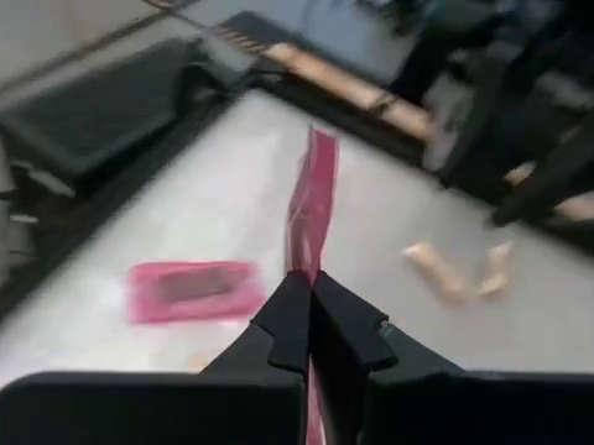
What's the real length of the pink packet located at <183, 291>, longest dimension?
11.3 centimeters

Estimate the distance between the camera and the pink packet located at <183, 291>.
34.6 centimeters

